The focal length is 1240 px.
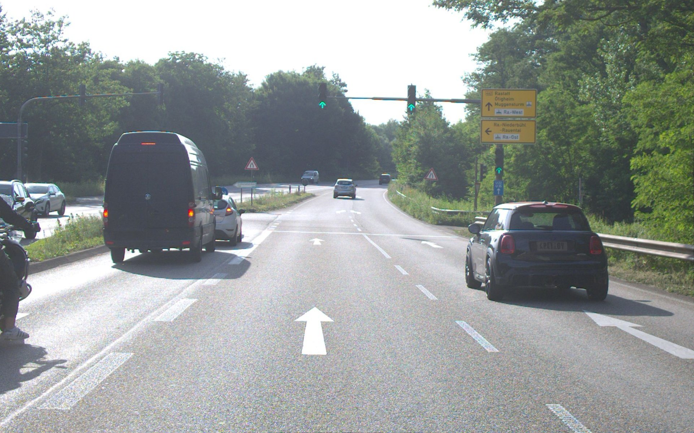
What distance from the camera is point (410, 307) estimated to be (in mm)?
16876

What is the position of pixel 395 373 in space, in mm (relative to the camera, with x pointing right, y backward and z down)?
(427, -10846, 1361)

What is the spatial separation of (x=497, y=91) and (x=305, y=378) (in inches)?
1656

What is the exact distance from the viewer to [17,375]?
10519mm

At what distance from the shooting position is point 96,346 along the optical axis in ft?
40.4

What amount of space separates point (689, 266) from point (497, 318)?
29.5ft

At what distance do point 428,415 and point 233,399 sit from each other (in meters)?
1.58

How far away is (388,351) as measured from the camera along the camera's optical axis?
1218cm

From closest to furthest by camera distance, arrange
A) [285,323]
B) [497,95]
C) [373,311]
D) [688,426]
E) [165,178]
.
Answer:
[688,426] → [285,323] → [373,311] → [165,178] → [497,95]

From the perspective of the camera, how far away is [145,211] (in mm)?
26008

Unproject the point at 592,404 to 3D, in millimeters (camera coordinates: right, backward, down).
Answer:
(1808, -9148, 1382)

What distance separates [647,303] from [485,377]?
8358mm

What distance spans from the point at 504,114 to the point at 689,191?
21.8m

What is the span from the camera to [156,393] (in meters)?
9.55

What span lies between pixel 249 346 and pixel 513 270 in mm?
5378

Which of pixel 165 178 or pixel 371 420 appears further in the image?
pixel 165 178

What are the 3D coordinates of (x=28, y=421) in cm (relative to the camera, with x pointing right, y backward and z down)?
(-213, -828, 136)

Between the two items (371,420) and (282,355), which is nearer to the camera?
(371,420)

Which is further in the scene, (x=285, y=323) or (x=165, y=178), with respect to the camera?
(x=165, y=178)

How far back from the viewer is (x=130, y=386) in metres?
9.85

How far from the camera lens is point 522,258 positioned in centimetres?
1689

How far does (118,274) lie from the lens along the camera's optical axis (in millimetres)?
23044

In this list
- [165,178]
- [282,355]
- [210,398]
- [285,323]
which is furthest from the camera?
[165,178]
